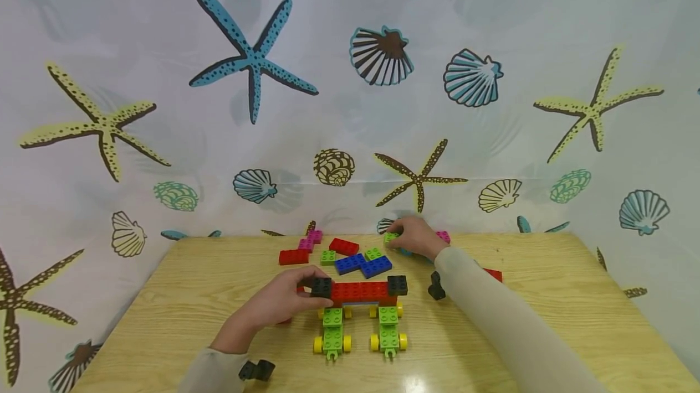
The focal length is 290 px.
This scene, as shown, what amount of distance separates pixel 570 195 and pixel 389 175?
0.415 metres

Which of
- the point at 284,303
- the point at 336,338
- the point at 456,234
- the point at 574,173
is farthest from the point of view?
the point at 456,234

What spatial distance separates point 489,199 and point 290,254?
0.472 metres

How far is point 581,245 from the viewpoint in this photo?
2.211 feet

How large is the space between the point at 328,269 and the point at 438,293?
0.814 feet

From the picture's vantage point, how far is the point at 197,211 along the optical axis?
704 mm

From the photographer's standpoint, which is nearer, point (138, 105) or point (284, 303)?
point (284, 303)

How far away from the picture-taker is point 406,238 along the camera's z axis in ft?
2.003

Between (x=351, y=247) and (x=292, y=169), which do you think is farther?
(x=351, y=247)

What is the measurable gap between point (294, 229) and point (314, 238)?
6.0cm

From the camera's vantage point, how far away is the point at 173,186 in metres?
0.643

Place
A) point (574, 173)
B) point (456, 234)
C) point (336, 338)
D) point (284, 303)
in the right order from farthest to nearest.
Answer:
1. point (456, 234)
2. point (574, 173)
3. point (336, 338)
4. point (284, 303)

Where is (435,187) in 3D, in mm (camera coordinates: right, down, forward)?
(184, -21, 625)

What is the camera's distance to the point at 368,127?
0.533 m

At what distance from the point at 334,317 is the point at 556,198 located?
1.824ft

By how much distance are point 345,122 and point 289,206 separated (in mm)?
266

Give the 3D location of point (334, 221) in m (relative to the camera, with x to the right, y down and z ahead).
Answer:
(-0.038, 0.066, 0.714)

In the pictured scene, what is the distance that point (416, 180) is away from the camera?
61.2 cm

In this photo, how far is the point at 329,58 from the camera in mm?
443

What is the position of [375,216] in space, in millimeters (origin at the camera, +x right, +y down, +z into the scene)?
(62, 54, 698)

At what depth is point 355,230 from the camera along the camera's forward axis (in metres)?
0.736

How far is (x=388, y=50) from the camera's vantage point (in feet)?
1.441
